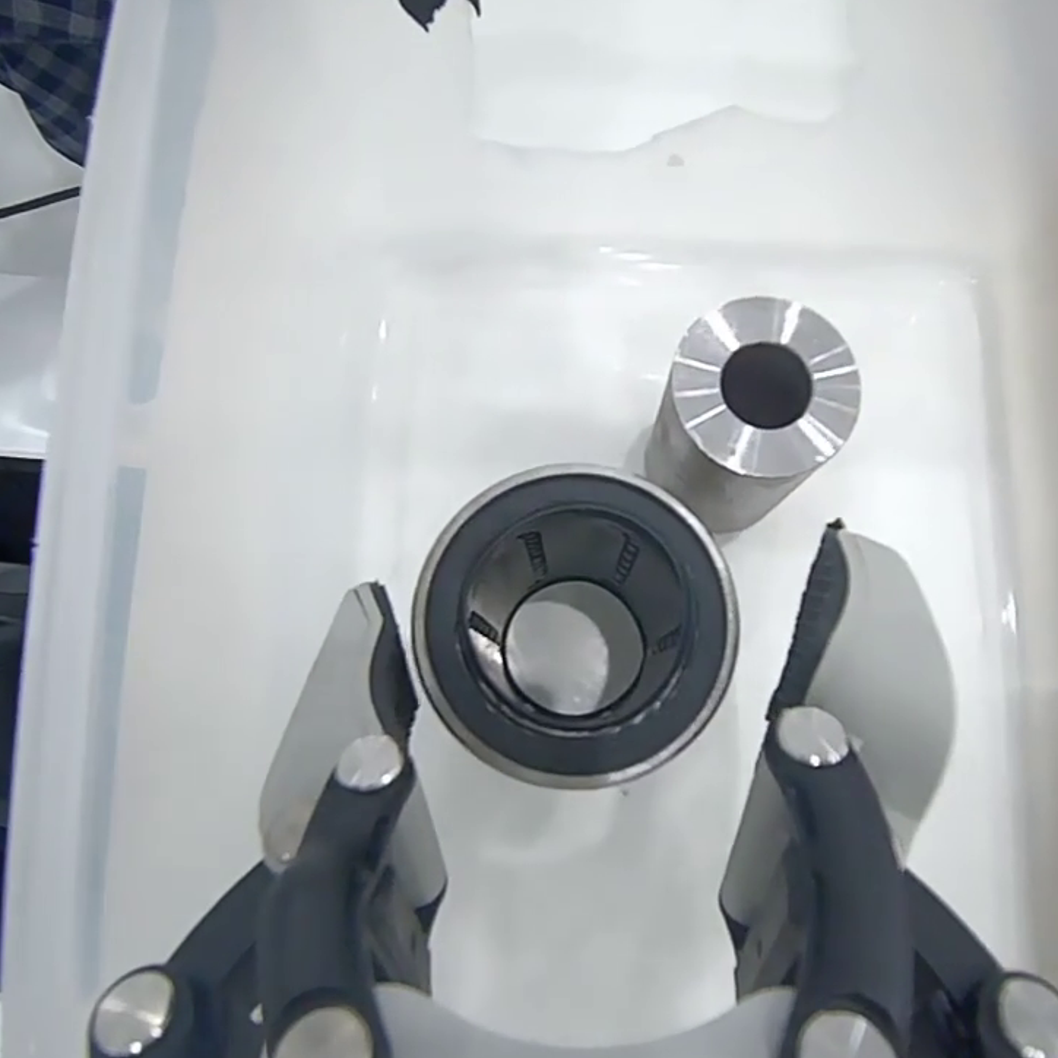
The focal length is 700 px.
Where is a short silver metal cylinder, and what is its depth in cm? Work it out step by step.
Position in the image: (767, 414)
Edge pixels: (676, 351), (820, 465)
Size in the image = √((820 − 676)² + (465 − 351)²) = 184 px
Actual size ≈ 3.6 cm
Depth = focal length × actual size / size in the image = 700 × 3.6 / 184 = 13.7 cm
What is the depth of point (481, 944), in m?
0.164
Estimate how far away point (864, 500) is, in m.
0.185
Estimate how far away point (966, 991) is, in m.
0.070
